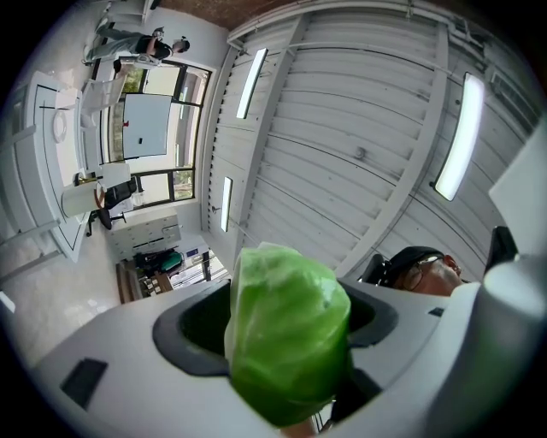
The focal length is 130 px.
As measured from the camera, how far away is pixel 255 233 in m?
2.693

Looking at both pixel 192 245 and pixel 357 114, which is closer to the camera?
pixel 357 114

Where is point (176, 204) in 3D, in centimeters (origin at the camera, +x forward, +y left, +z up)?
(324.3, 288.2, 40.4)

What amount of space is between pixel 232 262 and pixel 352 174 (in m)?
3.652

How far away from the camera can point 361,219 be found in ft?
4.533

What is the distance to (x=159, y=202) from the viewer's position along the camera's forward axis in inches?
115.09

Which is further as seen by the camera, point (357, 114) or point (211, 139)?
point (211, 139)

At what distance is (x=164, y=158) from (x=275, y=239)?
3.454 metres

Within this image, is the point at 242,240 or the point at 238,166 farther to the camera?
the point at 242,240

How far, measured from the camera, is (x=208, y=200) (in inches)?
150.25

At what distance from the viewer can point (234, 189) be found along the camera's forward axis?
279.4 centimetres

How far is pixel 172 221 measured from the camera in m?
2.995

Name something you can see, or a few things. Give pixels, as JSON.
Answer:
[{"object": "vegetable", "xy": [289, 360]}]

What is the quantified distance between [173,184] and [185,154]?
0.901 metres

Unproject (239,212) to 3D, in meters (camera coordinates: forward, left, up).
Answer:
(2.566, 0.717, 0.124)

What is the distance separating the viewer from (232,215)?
308.1 centimetres

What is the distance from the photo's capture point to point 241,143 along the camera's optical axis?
2334mm

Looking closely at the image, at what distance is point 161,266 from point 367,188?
5.246 metres
